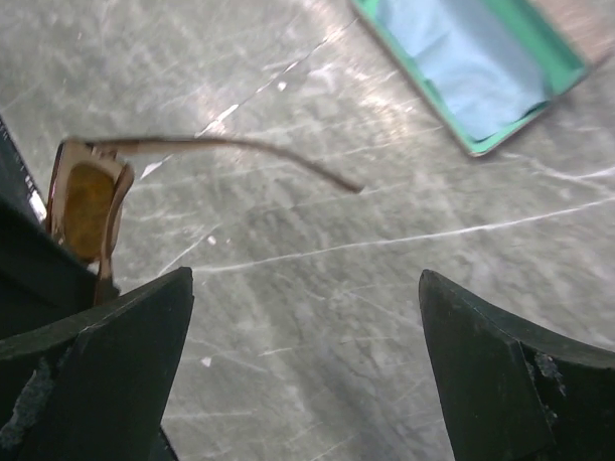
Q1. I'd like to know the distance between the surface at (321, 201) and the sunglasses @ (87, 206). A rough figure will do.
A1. ~7 inches

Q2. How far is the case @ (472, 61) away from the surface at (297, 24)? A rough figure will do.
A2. ~6 inches

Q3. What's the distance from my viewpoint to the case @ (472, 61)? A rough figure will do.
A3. ~11 inches

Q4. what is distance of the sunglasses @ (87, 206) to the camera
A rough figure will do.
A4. ~8 inches

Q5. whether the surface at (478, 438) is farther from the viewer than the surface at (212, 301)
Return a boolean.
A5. False

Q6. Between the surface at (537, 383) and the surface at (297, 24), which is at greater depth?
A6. The surface at (297, 24)

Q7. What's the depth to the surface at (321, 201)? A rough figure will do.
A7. ~13 inches

